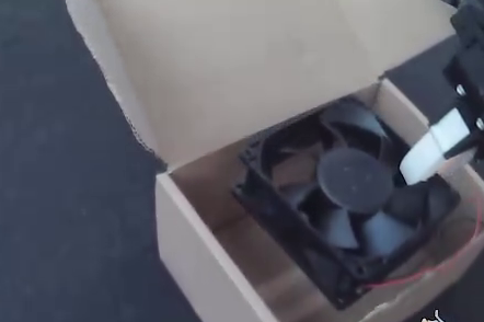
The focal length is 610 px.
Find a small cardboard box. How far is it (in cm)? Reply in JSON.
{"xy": [215, 52], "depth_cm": 32.0}
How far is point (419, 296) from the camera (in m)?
0.342
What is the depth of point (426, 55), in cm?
53.1
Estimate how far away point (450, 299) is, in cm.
38.9
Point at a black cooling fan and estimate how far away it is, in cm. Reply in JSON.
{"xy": [324, 186], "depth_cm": 31.2}
